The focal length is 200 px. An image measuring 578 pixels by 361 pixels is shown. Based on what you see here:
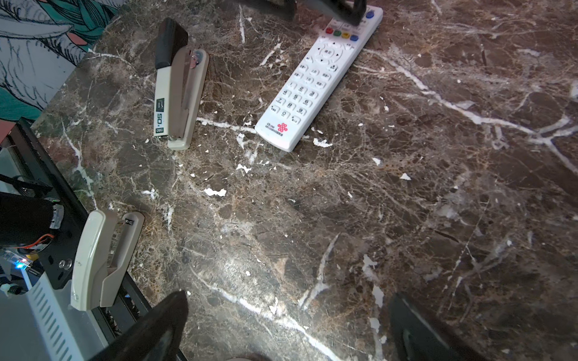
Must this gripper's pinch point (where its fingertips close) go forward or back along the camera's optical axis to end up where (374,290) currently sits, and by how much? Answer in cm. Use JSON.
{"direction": "forward", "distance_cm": 7.6}

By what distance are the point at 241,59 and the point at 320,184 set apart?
21.1 cm

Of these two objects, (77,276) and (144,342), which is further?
(77,276)

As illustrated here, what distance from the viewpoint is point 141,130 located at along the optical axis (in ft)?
1.021

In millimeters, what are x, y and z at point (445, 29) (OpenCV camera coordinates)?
(165, -154, 211)

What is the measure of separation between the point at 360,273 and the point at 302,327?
0.224 feet

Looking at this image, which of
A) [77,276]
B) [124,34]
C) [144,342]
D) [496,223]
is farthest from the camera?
[124,34]

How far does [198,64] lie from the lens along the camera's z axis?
0.298 meters

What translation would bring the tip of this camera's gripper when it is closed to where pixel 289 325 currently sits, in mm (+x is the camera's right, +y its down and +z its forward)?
(4, 66, 88)

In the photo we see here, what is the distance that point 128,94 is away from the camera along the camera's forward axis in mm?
347

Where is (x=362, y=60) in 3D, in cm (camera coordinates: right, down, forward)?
(8.6, -13.5, 23.0)

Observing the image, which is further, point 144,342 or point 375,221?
point 375,221

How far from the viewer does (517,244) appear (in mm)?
151

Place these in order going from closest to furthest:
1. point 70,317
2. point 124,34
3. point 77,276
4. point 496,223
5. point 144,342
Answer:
point 144,342 → point 496,223 → point 77,276 → point 70,317 → point 124,34

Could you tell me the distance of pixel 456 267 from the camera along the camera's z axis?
6.22 inches

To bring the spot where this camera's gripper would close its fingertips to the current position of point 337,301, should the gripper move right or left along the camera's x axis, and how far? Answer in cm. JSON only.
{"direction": "right", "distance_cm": 4.5}

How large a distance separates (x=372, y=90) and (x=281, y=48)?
136mm

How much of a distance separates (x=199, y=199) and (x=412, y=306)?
0.755 feet

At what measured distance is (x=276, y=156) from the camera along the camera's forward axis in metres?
0.230

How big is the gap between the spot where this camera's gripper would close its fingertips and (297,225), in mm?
111

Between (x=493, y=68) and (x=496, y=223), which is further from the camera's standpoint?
(x=493, y=68)

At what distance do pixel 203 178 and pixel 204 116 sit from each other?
8.5 centimetres

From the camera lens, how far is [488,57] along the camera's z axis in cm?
19.1

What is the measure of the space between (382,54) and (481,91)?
3.88 inches

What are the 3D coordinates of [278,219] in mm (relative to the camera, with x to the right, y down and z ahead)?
(-8, 32, 211)

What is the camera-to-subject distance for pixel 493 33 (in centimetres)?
19.6

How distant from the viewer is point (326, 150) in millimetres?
214
